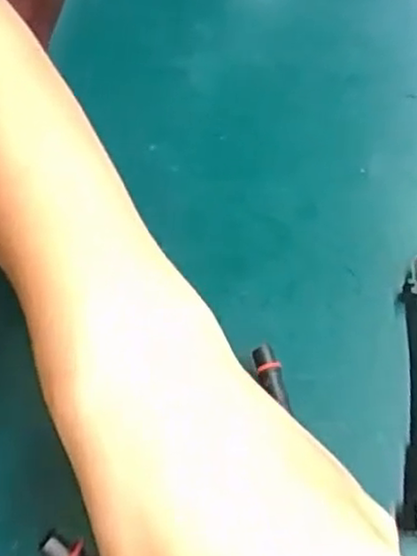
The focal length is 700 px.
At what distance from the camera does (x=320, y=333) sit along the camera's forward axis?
11.82 inches

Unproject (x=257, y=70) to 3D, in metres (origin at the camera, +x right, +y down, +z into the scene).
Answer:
(0.025, -0.108, 0.355)

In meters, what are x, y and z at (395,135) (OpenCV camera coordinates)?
(0.093, -0.071, 0.338)

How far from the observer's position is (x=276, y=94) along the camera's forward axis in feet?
1.15

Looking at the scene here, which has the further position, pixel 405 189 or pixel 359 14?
pixel 359 14

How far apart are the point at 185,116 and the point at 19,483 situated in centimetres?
17.8

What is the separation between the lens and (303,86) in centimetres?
35.2

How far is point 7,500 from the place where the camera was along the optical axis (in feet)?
0.86

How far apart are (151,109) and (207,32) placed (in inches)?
2.41

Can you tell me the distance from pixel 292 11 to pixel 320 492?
280 mm

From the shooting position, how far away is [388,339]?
297 millimetres

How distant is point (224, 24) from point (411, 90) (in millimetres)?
106

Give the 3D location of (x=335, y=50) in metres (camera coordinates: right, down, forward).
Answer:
(0.068, -0.122, 0.361)

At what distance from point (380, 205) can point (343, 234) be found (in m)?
0.02

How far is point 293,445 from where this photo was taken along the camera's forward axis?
0.617 feet

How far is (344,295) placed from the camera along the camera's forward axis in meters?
0.30

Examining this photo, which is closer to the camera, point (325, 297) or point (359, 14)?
point (325, 297)

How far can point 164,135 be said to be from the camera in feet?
1.10

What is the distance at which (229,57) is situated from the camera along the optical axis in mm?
359

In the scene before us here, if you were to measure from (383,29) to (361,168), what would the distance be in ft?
0.32
